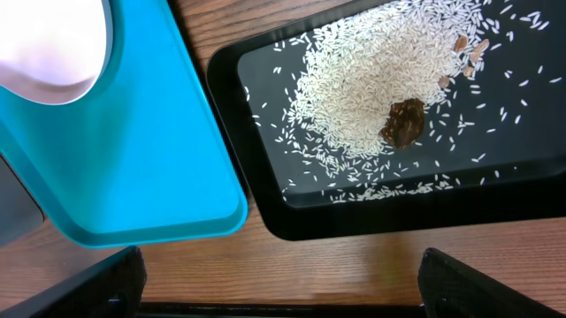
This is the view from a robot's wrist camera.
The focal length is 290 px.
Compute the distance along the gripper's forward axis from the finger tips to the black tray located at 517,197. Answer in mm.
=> 133mm
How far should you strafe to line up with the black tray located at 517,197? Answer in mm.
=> 198mm right
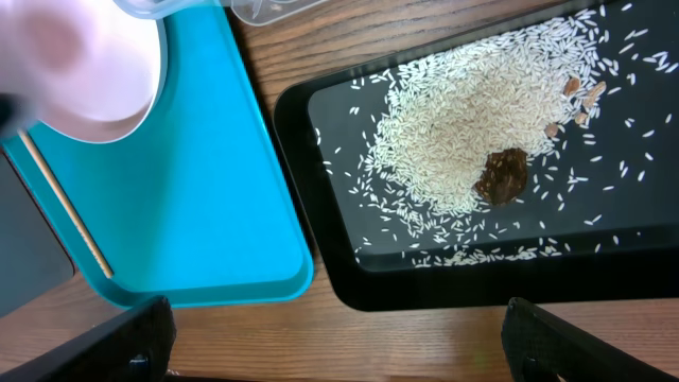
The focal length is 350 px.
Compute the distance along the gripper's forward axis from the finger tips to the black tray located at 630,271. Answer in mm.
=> 123mm
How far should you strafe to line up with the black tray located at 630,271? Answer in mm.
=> 205mm right
